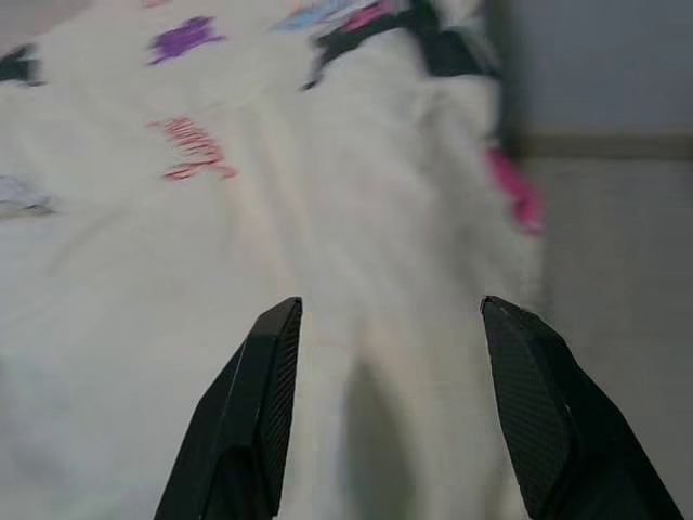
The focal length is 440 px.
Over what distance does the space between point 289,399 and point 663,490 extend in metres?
0.063

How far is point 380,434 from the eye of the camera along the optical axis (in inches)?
5.84

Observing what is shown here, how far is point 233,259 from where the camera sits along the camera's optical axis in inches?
7.85

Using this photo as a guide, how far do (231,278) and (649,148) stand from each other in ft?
3.205

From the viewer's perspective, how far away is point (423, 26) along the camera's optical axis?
378 millimetres

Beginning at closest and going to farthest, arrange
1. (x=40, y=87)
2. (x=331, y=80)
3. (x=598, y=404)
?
(x=598, y=404) → (x=331, y=80) → (x=40, y=87)

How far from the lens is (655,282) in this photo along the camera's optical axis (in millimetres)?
802

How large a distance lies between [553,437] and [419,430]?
0.081 meters

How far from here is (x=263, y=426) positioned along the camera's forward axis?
7.2 cm

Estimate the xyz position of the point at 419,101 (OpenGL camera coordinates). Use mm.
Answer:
(49, 105, -296)

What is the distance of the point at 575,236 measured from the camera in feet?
2.759

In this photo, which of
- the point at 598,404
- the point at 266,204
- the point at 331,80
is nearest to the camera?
the point at 598,404

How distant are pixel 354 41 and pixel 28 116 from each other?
0.325m

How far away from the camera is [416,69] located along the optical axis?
335 millimetres

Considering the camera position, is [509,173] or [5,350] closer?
[5,350]

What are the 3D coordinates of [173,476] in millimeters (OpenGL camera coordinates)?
(-25, -32, -64)

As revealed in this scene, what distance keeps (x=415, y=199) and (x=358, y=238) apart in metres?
0.042

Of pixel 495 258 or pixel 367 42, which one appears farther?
pixel 367 42

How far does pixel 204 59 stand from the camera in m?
0.473

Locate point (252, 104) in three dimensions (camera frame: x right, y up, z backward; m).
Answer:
(-0.080, 0.127, -0.367)

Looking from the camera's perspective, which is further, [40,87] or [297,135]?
[40,87]

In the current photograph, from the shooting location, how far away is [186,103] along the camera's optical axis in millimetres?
404

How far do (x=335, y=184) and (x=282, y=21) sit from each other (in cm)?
37.0
